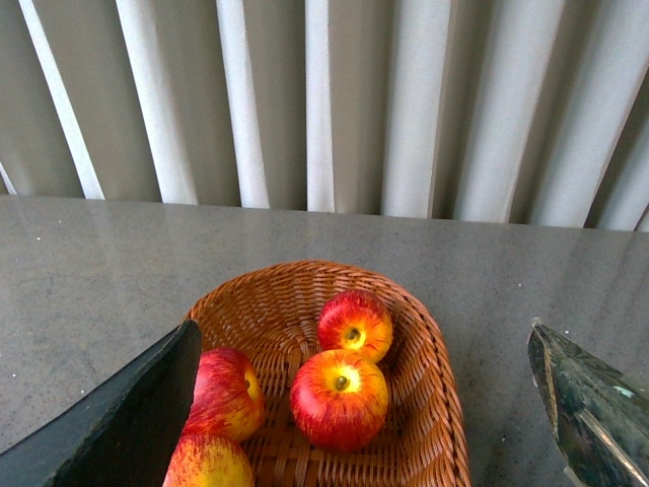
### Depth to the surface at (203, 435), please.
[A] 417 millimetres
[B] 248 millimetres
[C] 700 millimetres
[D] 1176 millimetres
[B]

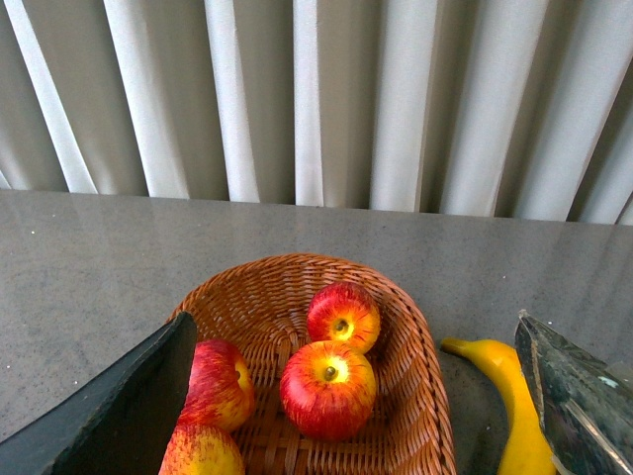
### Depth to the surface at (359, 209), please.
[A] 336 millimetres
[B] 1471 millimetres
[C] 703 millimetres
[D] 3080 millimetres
[C]

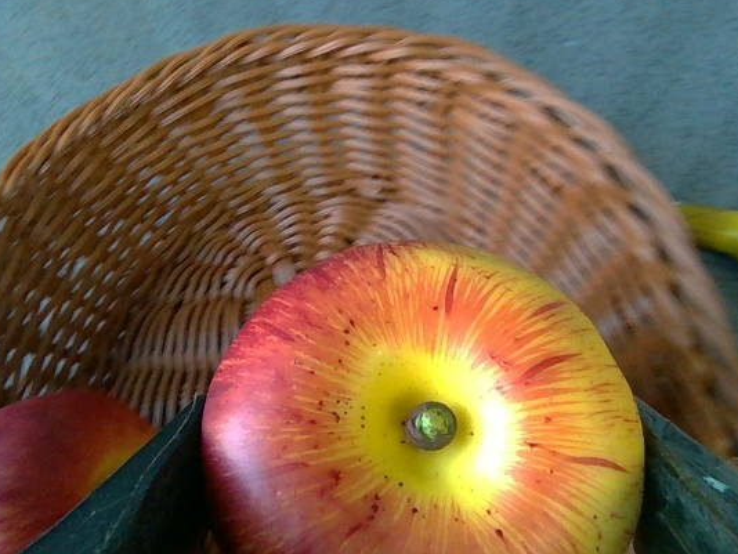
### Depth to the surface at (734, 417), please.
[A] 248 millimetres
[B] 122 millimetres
[B]

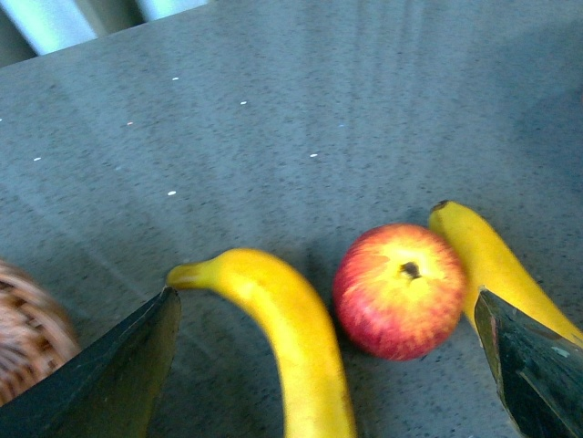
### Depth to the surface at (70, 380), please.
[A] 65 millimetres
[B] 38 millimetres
[A]

